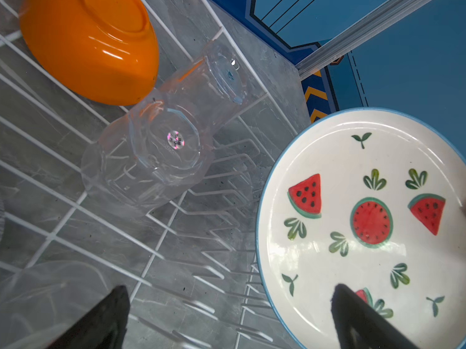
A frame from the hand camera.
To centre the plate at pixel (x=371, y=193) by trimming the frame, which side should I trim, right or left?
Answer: left
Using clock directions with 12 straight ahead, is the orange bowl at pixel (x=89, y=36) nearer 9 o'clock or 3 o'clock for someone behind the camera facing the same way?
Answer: 9 o'clock
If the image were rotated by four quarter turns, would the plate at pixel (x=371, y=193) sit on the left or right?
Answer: right
